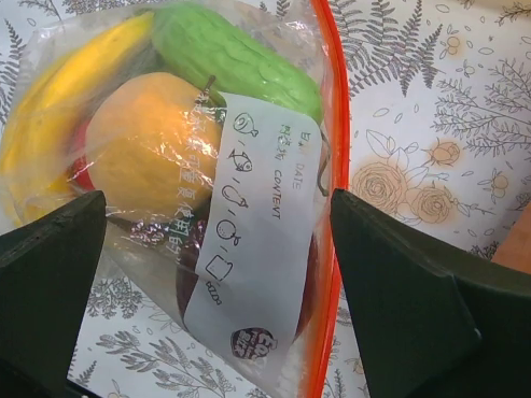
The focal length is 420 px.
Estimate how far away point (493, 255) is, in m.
0.282
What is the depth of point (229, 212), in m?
0.189
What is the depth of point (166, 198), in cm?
19.9
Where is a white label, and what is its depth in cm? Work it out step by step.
Position in the image: (218, 239)
Opposite edges: (232, 363), (279, 106)
Size in pixels = √((279 − 232)² + (363 − 106)²) = 261 px
Actual size ≈ 12.5 cm
Distance = focal length × actual size ÷ size in pixels = 420 × 12.5 ÷ 261 = 20.1 cm
